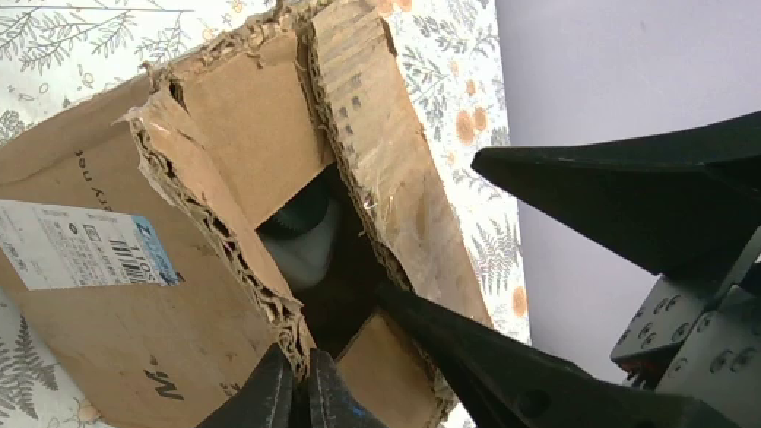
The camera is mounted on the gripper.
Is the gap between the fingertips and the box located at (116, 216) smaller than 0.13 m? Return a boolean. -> True
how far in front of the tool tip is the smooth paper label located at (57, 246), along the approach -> It's 6.5 cm.
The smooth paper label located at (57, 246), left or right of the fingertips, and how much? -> Approximately 9.1 cm to the left.
